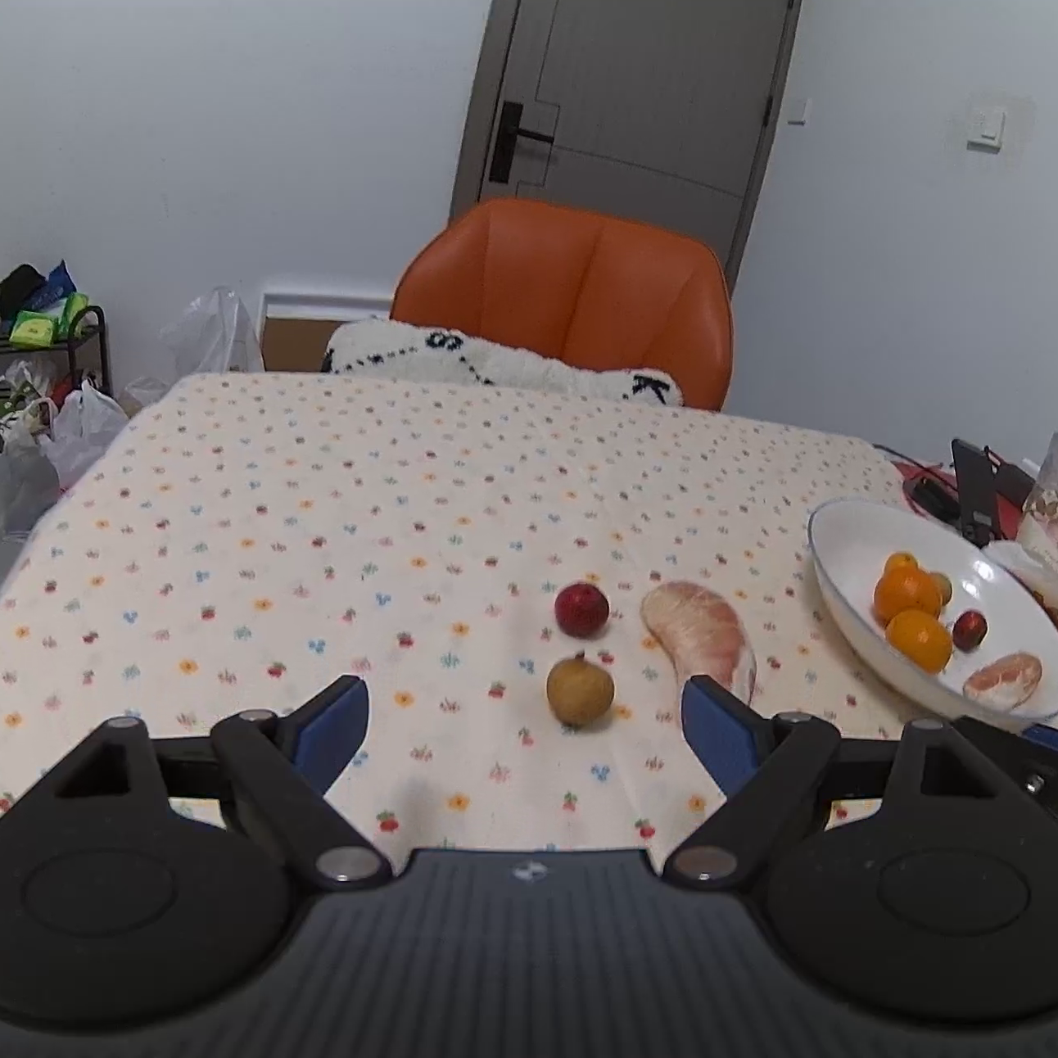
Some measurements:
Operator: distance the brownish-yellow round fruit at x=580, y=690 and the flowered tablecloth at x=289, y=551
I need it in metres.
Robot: 0.160 metres
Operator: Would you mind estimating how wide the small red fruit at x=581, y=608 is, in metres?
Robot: 0.026 metres
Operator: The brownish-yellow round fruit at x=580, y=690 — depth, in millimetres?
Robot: 223 millimetres
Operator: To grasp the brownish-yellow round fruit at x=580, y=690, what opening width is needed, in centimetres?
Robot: 2.8 centimetres
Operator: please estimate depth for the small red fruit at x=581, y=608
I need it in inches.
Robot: 10.6 inches
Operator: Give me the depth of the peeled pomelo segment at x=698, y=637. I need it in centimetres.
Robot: 26.5 centimetres
